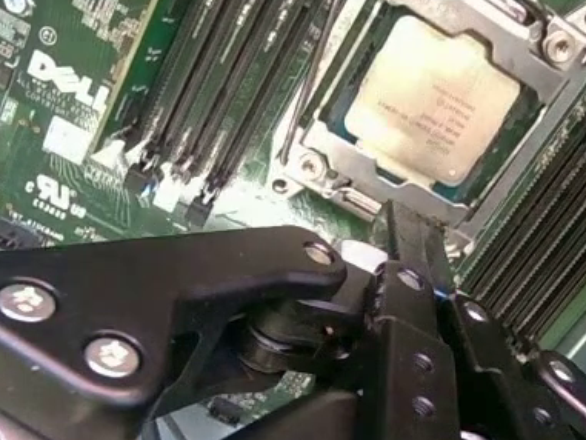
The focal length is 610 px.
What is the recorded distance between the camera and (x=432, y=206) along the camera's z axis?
0.202m

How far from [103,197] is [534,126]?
0.475ft

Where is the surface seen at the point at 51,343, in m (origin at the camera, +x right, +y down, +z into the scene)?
(-0.026, 0.014, 0.068)

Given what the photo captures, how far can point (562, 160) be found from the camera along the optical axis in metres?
0.193

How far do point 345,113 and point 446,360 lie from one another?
0.376ft

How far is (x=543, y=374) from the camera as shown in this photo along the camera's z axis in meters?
0.112

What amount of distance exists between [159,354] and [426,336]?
0.149 feet

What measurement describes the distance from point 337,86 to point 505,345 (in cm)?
10.5

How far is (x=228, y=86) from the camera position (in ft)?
0.642

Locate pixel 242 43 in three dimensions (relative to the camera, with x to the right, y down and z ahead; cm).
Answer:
(-1.5, -5.3, 19.1)

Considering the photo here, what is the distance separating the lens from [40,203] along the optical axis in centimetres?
21.8

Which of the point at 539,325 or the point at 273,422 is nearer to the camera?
the point at 273,422

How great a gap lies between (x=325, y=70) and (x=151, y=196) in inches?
2.62

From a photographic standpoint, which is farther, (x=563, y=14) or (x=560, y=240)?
(x=560, y=240)

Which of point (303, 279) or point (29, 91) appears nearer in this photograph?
point (303, 279)

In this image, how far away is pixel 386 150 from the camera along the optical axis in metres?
0.193

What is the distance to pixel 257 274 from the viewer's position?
0.328 ft

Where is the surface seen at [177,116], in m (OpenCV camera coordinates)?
(-0.036, -0.032, 0.200)

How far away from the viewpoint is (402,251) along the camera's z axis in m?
0.139

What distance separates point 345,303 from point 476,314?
0.100 ft

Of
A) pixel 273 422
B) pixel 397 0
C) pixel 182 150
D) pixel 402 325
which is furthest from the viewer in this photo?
pixel 182 150

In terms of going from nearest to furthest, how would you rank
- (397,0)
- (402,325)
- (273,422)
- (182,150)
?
(273,422) < (402,325) < (397,0) < (182,150)

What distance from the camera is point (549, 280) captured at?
207 millimetres
